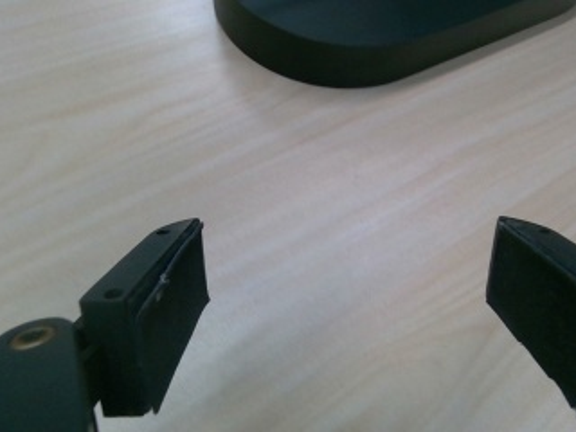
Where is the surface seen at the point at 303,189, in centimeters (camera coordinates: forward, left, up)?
(18.7, -0.8, 1.2)

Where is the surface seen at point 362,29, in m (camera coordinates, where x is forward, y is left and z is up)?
(0.236, -0.046, 0.114)

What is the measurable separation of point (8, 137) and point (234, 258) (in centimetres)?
12.4

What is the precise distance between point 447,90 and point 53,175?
210 mm

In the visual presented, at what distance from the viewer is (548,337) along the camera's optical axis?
0.246 feet

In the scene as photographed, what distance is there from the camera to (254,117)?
204 millimetres

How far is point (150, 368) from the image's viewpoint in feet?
0.232

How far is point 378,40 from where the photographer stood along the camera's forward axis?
0.195 meters

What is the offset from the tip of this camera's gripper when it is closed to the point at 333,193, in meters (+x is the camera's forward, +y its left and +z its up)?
(0.074, -0.006, 0.018)

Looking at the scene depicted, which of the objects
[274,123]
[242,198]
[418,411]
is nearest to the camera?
[418,411]

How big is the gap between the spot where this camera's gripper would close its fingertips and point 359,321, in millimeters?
62

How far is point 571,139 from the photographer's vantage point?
0.211 meters

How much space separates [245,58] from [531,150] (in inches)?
6.57

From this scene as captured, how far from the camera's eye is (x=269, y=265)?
170mm

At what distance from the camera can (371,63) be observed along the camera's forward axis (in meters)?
0.203

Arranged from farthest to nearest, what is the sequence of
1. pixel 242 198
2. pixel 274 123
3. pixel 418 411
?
pixel 274 123 → pixel 242 198 → pixel 418 411

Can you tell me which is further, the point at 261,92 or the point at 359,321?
the point at 261,92

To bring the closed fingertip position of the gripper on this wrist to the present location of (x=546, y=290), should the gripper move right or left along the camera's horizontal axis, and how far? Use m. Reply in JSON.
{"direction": "right", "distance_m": 0.036}

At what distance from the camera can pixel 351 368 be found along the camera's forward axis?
153 millimetres

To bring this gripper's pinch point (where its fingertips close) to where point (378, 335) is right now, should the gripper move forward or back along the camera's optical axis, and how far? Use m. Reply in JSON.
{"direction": "forward", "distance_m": 0.046}

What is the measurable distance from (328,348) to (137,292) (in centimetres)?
10.5

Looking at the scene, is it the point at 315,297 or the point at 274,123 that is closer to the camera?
the point at 315,297

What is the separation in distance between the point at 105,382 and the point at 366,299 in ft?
0.384

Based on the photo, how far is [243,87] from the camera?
213mm

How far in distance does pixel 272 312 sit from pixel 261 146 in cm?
8.2

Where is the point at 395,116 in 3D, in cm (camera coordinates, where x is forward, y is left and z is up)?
(21.1, -5.9, 5.5)
